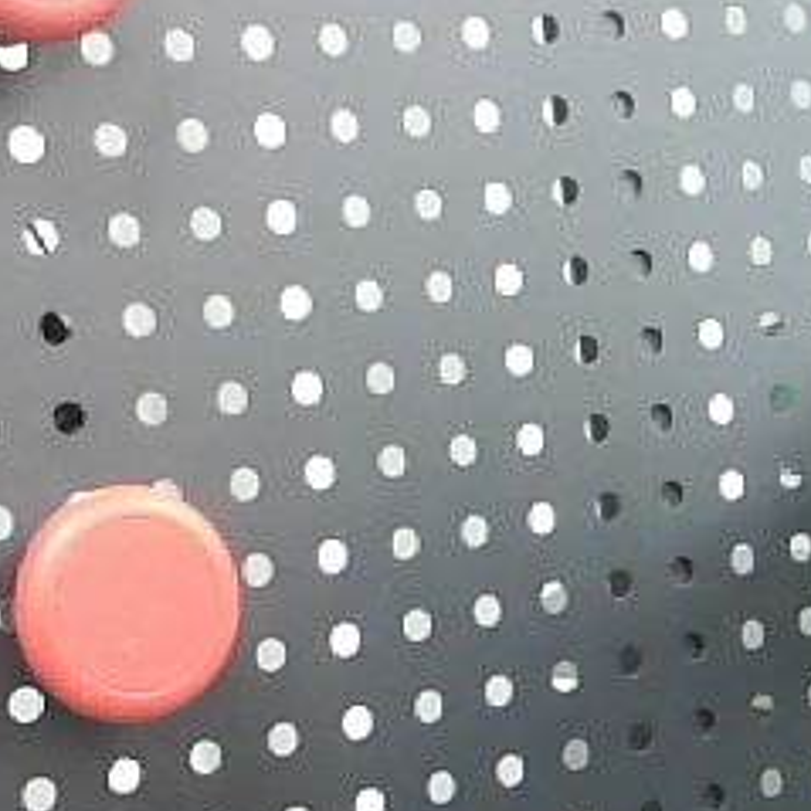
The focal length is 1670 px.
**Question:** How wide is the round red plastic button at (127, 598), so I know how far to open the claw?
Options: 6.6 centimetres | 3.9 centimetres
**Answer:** 3.9 centimetres

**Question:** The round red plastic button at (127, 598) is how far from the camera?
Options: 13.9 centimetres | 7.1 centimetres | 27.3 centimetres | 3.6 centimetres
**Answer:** 27.3 centimetres

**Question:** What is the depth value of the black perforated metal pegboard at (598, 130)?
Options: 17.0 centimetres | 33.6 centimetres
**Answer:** 33.6 centimetres

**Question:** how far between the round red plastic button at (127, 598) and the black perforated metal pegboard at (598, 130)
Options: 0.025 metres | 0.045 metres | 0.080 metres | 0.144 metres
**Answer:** 0.144 metres

